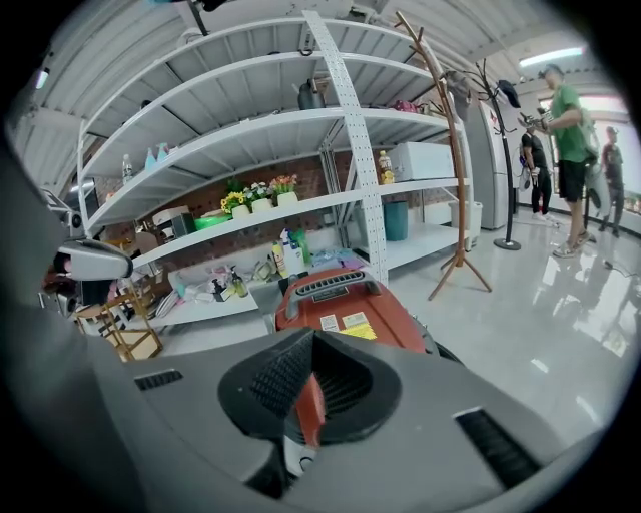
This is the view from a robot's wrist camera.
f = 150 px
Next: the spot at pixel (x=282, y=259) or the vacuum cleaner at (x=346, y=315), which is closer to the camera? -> The vacuum cleaner at (x=346, y=315).
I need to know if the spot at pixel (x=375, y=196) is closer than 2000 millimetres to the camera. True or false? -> True.
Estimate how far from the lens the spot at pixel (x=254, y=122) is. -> Around 507 millimetres.
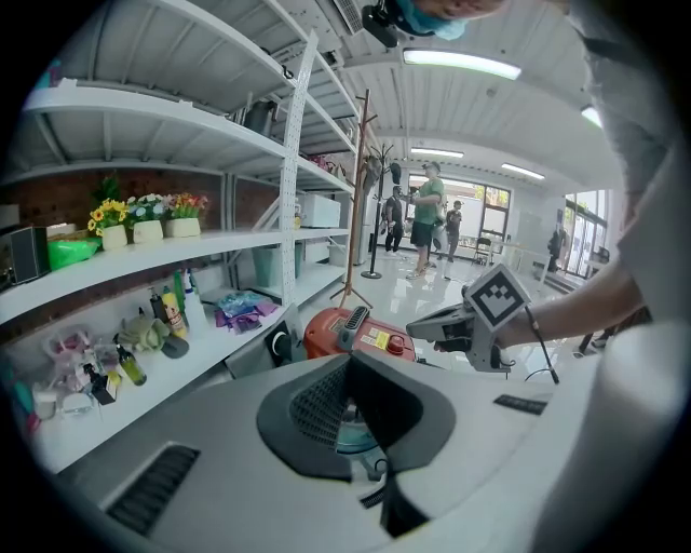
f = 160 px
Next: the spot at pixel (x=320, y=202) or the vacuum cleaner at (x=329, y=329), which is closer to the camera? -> The vacuum cleaner at (x=329, y=329).
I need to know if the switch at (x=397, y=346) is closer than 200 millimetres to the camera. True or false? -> False.
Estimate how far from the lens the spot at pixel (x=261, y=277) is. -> Around 1092 millimetres.
